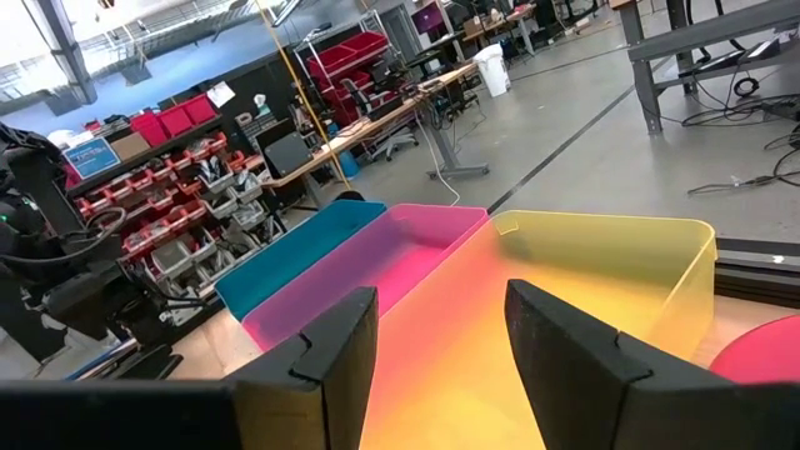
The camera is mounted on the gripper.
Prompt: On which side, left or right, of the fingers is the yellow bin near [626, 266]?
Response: Right

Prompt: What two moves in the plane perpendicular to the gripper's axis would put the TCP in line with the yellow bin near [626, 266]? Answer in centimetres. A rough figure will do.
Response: 17 centimetres right, 9 centimetres down

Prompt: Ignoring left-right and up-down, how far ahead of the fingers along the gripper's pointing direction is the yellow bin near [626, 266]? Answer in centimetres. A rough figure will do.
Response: Around 20 centimetres

